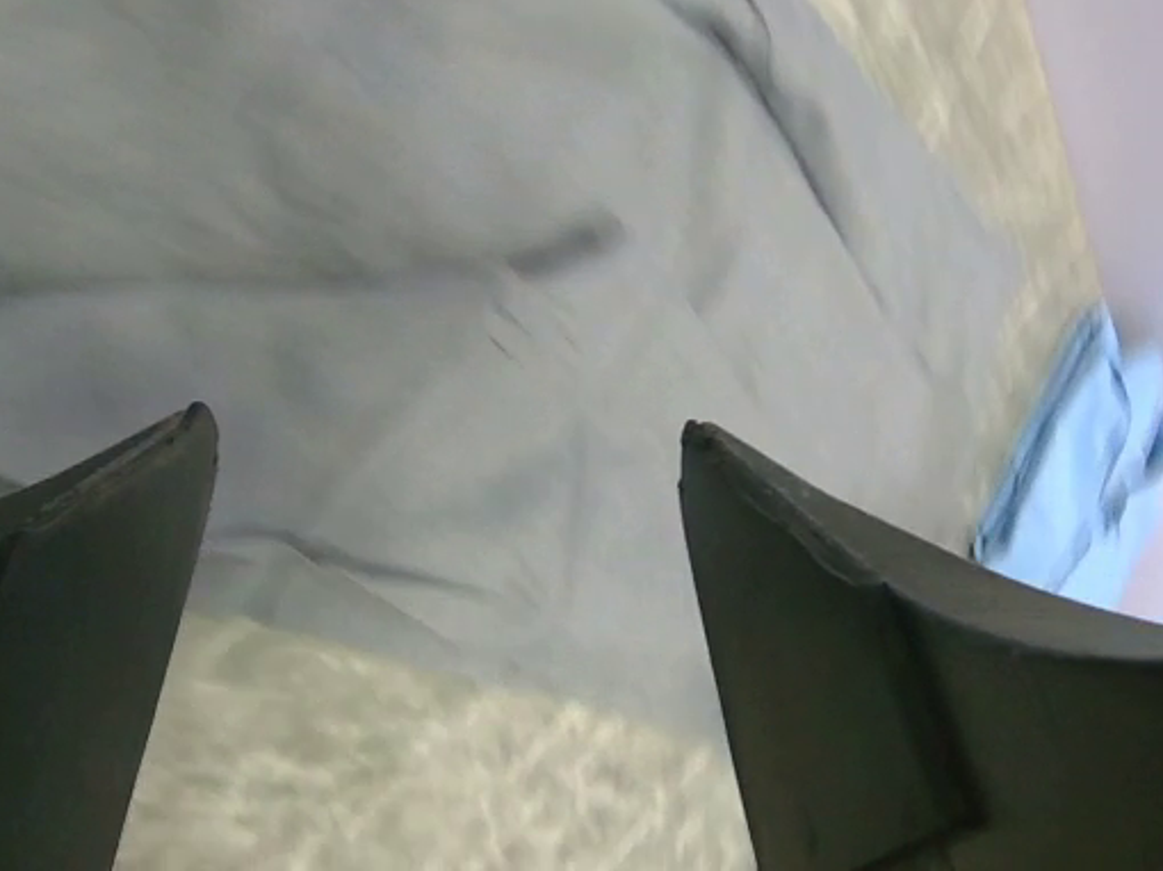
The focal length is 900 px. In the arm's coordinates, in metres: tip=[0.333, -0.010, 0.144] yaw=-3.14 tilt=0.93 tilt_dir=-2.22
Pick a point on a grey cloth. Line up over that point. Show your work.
Grey cloth: at (400, 119)
Spot straight below the gripper: (170, 320)
Error right in the picture ≈ 0.076 m
Error up in the picture ≈ 0.057 m
Picture right, in the arm's axes = (cos(yaw), sin(yaw)) = (cos(-3.14), sin(-3.14)) = (-1.000, -0.002)
Picture up, in the arm's axes = (-sin(yaw), cos(yaw)) = (0.002, -1.000)
Move = error right · picture right + error up · picture up = 0.076 · (-1.000, -0.002) + 0.057 · (0.002, -1.000) = (-0.076, -0.057) m
Goal = tip + move = (0.333, -0.010) + (-0.076, -0.057) = (0.257, -0.067) m
Distance to move = √((-0.076)² + (-0.057)²) = 0.095 m
Lined up before moving (within 0.02 m)? 0.095 ≥ 0.02, so no
